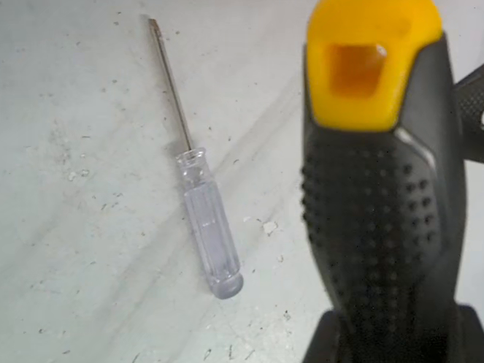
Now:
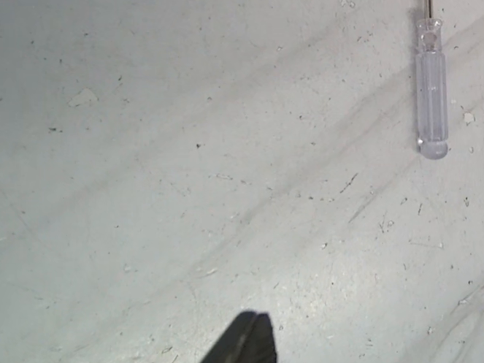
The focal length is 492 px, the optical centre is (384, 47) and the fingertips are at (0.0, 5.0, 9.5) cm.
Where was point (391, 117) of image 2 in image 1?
[168, 273]
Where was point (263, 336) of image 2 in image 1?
out of view
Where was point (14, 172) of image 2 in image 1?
out of view
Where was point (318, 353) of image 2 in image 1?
out of view
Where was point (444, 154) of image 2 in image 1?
[241, 286]
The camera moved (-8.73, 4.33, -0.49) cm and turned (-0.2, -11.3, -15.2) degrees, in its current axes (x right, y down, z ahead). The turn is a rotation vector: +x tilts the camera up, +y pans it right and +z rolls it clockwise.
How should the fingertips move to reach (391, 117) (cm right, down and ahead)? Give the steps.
In image 1: (168, 273)
Lens distortion: small
Without the rotation = (168, 273) rotated by (0.2, 11.3, 15.2) degrees = (229, 207)
Shift in x = 229 − 391 = -162 px
Pixels from centre = 229 − 384 = -155 px
Depth = (focal length × move right − pixels from centre × move ahead) ÷ shift = (492 × (-8.73) − (-155) × (-0.49)) ÷ (-162) = (-4295.16 − 75.95) ÷ (-162) = -4371.11 ÷ (-162) = 27.0 cm
Right of the camera ≈ 0.4 cm
Down from the camera ≈ 3.6 cm
Offset = (right, down, depth) − fingertips = (0.4, 3.6, 27.0) − (0.0, 5.0, 9.5) = (0.4, -1.4, 17.5) cm
Is that point where the fingertips would close? no
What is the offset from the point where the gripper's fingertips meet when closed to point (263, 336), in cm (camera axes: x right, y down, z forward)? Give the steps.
In image 1: out of view, so can't triangulate
Estimated depth ≈ 7.9 cm
Right of the camera ≈ -2.0 cm
Down from the camera ≈ 4.3 cm
Offset = (right, down, depth) − fingertips = (-2.0, 4.3, 7.9) − (0.0, 5.0, 9.5) = (-2.0, -0.7, -1.6) cm
Is that point where the fingertips would close? maybe
